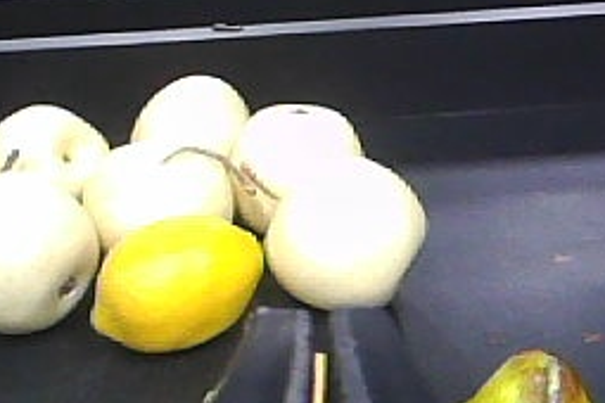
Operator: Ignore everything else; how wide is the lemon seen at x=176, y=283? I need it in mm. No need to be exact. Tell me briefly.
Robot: About 81 mm, judging by the image.
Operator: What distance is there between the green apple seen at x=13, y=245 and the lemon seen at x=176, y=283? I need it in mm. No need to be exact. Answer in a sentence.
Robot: That's roughly 86 mm.
